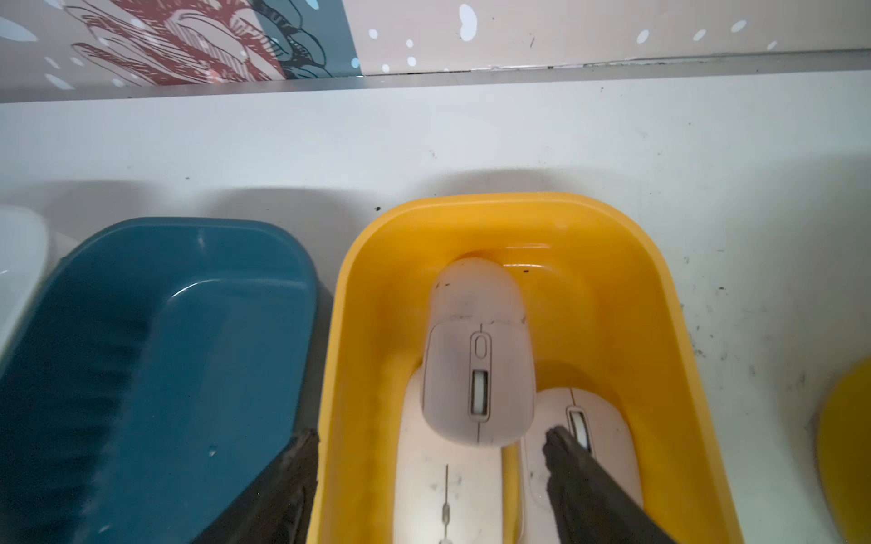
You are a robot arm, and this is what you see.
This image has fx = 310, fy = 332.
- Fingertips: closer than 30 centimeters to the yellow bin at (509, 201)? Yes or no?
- yes
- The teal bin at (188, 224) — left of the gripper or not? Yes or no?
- yes
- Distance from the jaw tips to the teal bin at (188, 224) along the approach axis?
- 10.9 centimeters
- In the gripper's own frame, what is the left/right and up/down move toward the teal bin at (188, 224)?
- left 14.6 centimeters and up 2.9 centimeters
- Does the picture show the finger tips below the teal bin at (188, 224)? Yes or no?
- yes
